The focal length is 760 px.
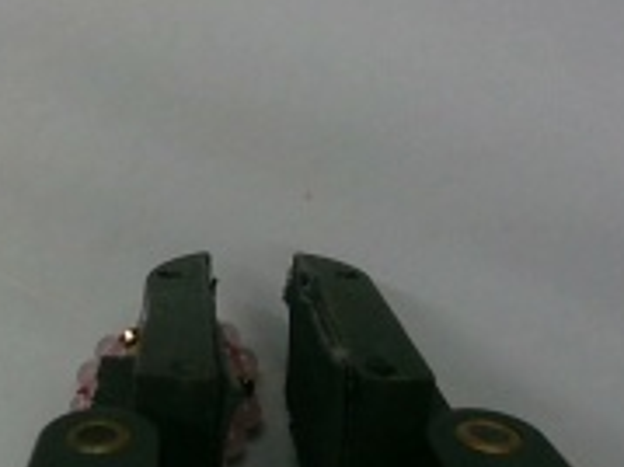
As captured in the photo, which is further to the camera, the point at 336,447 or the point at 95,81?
the point at 95,81

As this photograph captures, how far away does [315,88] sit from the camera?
13.4 centimetres

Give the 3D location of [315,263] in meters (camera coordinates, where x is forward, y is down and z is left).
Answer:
(0.095, 0.004, 0.000)

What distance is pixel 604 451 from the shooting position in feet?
0.38

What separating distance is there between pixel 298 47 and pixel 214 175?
2.9cm

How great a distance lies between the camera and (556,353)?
12.1cm

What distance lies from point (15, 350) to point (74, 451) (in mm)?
55

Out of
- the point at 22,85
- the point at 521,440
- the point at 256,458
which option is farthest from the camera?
the point at 22,85

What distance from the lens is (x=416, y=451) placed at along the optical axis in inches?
2.91

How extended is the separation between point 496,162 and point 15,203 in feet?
0.26

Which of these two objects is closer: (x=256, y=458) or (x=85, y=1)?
(x=256, y=458)

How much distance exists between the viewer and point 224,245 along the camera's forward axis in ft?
0.40

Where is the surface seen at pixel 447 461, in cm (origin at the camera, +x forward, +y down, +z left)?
(6.8, 2.0, -1.2)

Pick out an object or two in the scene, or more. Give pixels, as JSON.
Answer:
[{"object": "small pink beaded trinket", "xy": [238, 378]}]

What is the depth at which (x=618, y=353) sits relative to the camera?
4.81 inches

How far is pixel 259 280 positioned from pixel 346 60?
4.3 cm

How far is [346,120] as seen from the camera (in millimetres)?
133

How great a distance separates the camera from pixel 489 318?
122 mm
